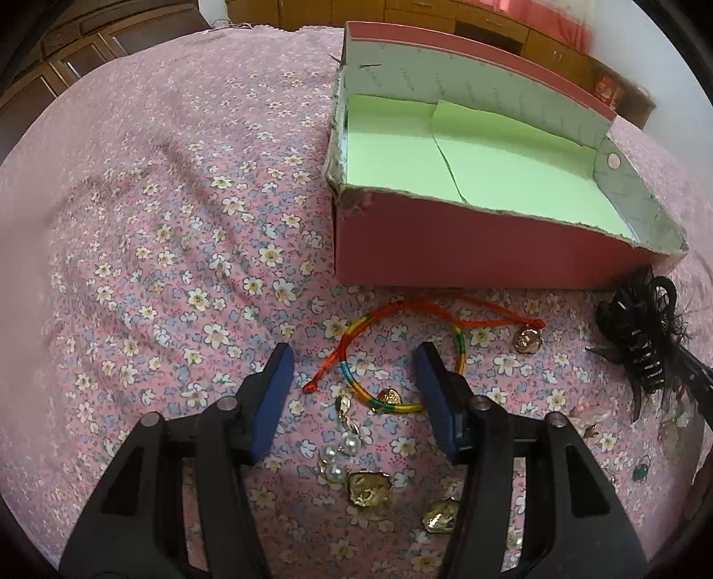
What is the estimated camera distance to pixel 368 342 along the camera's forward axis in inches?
4.05

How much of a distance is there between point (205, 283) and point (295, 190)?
63 mm

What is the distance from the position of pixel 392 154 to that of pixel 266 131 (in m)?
0.09

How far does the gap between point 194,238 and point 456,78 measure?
0.693ft

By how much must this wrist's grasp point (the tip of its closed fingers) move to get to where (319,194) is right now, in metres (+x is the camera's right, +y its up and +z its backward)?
(-0.016, 0.080, 0.000)

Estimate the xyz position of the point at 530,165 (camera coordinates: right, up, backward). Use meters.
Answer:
(0.149, 0.099, -0.177)

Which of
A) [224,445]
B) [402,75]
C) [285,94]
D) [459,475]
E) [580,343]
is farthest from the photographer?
[285,94]

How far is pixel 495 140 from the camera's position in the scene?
0.18 metres

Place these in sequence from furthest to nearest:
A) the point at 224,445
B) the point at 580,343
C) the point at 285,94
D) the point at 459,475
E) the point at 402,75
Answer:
the point at 285,94 → the point at 402,75 → the point at 580,343 → the point at 459,475 → the point at 224,445

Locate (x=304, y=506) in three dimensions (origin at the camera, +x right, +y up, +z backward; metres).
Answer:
(-0.017, -0.078, -0.072)

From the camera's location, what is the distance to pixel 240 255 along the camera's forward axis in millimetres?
116

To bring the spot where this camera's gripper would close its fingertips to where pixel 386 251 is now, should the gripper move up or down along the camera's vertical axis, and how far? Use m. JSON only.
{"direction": "up", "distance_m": 0.046}

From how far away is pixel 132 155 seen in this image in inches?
6.25

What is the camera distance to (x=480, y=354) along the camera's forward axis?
3.99 inches

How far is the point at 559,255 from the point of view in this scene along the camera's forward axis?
0.08m

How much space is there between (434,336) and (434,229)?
47 millimetres

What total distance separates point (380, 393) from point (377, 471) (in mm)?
30

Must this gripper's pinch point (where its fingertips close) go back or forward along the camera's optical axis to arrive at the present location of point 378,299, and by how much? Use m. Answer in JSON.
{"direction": "back", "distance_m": 0.020}

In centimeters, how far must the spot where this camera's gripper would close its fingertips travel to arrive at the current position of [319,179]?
9.2

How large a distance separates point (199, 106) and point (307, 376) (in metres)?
0.28

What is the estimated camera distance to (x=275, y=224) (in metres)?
0.12

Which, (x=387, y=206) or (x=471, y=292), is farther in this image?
(x=471, y=292)

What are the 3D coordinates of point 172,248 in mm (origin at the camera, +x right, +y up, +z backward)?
(-91, 18, -116)

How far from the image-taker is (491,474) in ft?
0.14

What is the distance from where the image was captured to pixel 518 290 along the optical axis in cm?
11.4

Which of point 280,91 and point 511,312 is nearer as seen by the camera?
point 511,312

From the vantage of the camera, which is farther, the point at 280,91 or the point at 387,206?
the point at 280,91
